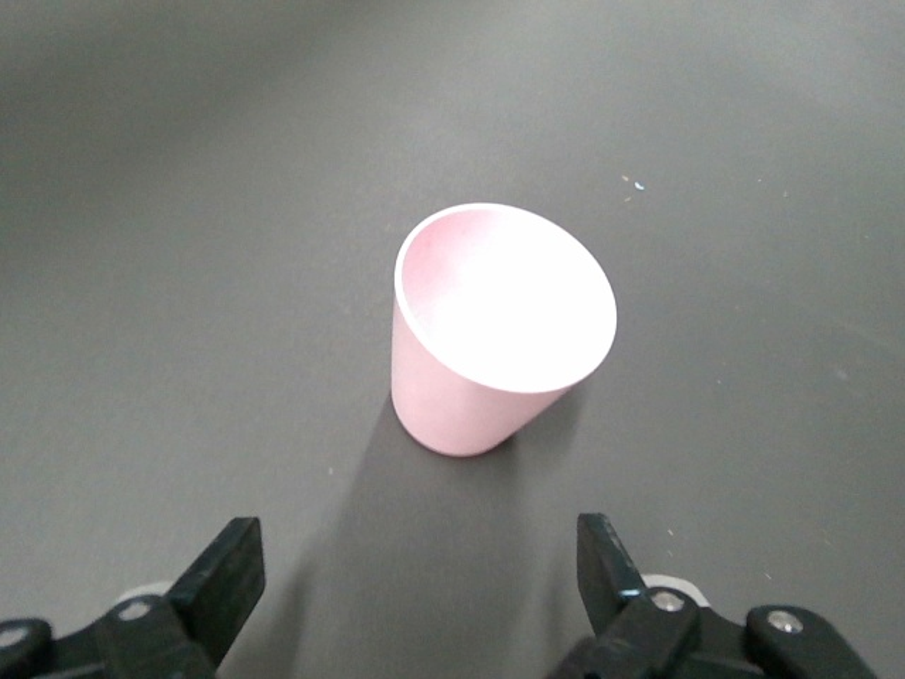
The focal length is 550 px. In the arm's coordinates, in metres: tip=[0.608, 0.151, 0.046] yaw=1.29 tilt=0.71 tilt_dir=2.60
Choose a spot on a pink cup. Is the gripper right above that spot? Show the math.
Pink cup: pixel (504, 310)
Spot straight below the gripper: (404, 581)
Error right in the image ≈ 0.033 m
Error up in the image ≈ 0.102 m
Image right, in the arm's axes = (cos(yaw), sin(yaw)) = (cos(1.29), sin(1.29)) = (0.277, 0.961)
Image up, in the arm's axes = (-sin(yaw), cos(yaw)) = (-0.961, 0.277)
Move = error right · image right + error up · image up = 0.033 · (0.277, 0.961) + 0.102 · (-0.961, 0.277) = (-0.089, 0.060) m
Target = tip + move = (0.608, 0.151) + (-0.089, 0.060) = (0.519, 0.211) m
Length of the move = √((-0.089)² + 0.060²) = 0.107 m
Lined up (within 0.02 m)? 0.107 ≥ 0.02, so no
